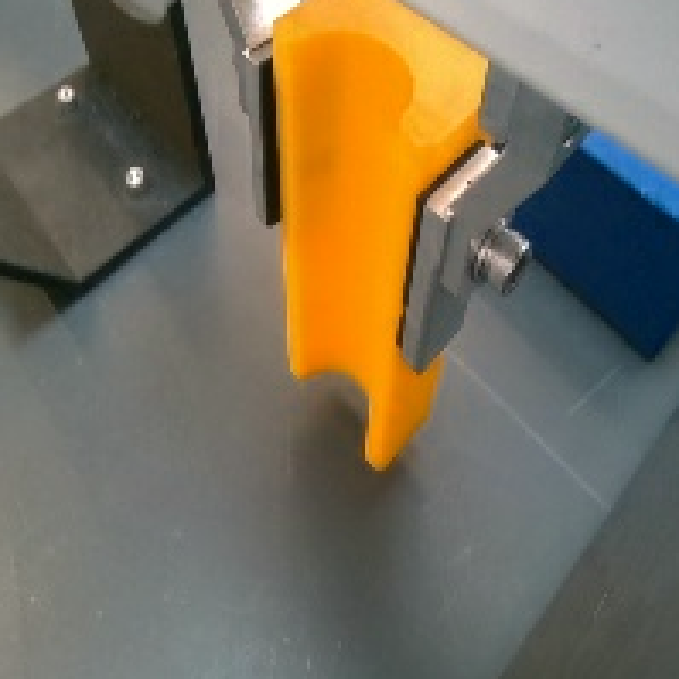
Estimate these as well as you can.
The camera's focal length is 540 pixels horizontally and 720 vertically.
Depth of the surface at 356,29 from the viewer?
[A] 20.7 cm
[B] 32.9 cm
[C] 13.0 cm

[C] 13.0 cm

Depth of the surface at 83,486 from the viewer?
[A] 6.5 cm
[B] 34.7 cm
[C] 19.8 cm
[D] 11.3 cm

[C] 19.8 cm

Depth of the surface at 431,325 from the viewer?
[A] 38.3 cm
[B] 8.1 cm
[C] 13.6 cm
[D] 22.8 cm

[C] 13.6 cm

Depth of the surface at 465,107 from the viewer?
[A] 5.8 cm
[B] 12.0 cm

[B] 12.0 cm

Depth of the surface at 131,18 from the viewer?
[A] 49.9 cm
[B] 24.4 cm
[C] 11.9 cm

[B] 24.4 cm

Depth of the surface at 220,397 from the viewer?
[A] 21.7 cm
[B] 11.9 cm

[A] 21.7 cm

